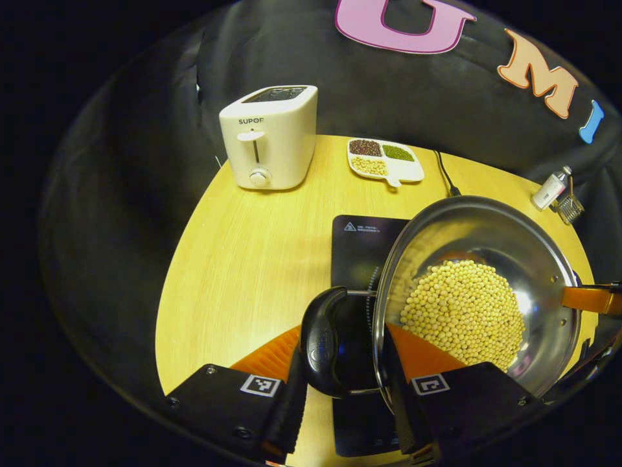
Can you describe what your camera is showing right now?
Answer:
A gripper holds the black handle of a shiny metal pot of soybean-like beans over a black cooktop on a light wooden table, with a white toaster and a small divided dish behind it.
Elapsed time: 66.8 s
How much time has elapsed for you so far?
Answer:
66.8 seconds have elapsed.
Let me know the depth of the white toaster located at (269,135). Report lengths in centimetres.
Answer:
About 23.6 centimeters.
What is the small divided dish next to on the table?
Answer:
The small divided dish is next to the white toaster.
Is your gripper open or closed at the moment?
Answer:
Closed around a handle
